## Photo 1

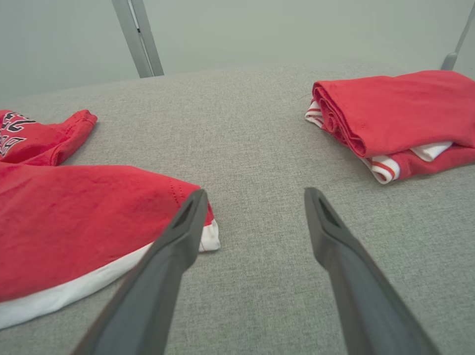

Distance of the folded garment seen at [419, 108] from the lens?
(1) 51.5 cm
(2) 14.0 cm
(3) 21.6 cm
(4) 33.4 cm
(3) 21.6 cm
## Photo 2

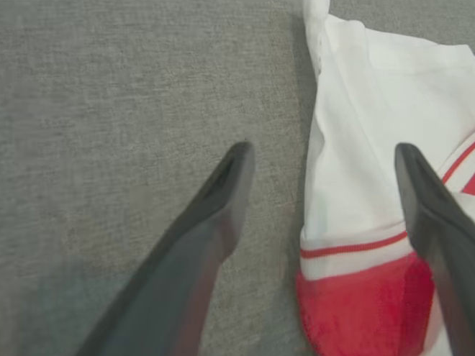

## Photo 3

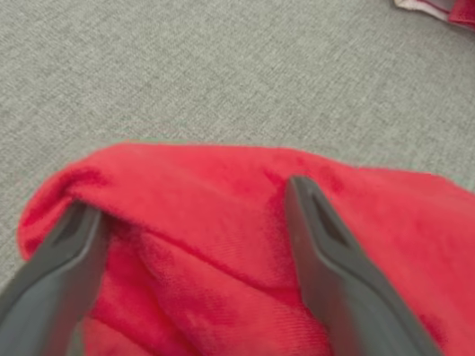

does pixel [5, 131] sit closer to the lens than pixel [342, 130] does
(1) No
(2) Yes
(2) Yes
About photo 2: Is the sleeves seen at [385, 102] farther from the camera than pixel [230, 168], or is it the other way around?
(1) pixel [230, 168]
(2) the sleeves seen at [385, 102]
(2) the sleeves seen at [385, 102]
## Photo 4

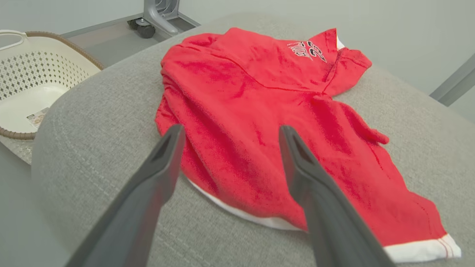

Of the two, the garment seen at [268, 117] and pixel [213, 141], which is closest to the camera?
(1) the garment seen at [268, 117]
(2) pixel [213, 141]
(2) pixel [213, 141]
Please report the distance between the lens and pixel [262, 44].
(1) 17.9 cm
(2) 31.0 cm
(2) 31.0 cm
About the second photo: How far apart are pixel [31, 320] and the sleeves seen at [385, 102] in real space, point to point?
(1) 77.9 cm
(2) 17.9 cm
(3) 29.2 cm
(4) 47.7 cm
(2) 17.9 cm
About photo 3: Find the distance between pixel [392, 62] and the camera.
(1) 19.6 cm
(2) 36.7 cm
(1) 19.6 cm
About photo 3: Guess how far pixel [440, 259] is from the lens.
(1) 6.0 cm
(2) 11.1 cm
(2) 11.1 cm
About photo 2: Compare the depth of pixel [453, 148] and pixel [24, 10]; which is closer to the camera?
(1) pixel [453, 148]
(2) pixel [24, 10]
(2) pixel [24, 10]
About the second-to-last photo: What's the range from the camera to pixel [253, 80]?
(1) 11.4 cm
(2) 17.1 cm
(2) 17.1 cm
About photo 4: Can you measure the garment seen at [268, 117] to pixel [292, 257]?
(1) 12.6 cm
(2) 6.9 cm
(1) 12.6 cm
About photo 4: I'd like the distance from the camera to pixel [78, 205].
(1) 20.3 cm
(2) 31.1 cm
(1) 20.3 cm
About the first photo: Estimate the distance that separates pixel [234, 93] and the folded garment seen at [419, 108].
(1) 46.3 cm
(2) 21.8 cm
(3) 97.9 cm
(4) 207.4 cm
(2) 21.8 cm
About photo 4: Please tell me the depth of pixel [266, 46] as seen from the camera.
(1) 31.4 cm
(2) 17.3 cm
(1) 31.4 cm
